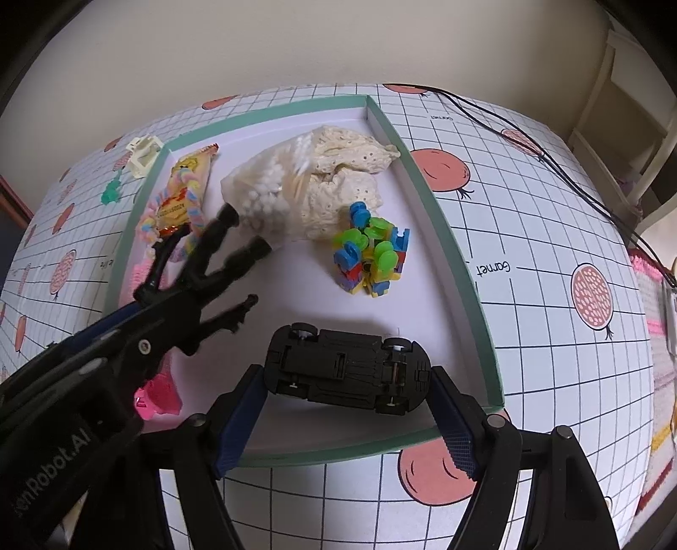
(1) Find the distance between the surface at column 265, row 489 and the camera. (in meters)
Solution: 0.109 meters
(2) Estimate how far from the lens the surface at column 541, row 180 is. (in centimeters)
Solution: 19.6 centimeters
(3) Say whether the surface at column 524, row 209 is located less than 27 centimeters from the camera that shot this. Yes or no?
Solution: yes
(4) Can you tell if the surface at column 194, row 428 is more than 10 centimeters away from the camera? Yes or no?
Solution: no
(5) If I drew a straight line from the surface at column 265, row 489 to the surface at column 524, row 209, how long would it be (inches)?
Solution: 11.0 inches
